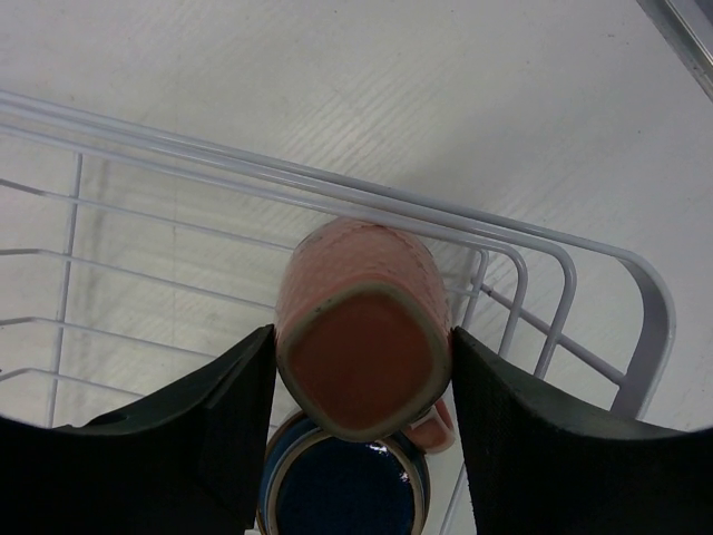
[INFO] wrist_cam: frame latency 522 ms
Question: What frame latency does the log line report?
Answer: 522 ms

Question: What's the z-distance of pixel [476, 407] from the camera in cm?
Answer: 8.3 cm

Question: Guess how far pixel [61, 269] is from the lens. Report lengths in cm.
Answer: 22.3 cm

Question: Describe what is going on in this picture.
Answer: A gripper with two black fingers is holding an upside-down pink cup over a white wire rack. A dark blue piece of crockery with a tan rim sits just below the cup. The rack stands on a pale, lightly scratched surface.

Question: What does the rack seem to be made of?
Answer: White-coated metal wire

Question: Along the viewing direction, how far away is the salmon cup at [362, 334] in cm?
Answer: 11.7 cm

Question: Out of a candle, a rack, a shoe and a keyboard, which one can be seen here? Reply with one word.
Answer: Rack

Question: What's the range from the camera to pixel [373, 50] in cm?
Answer: 19.9 cm

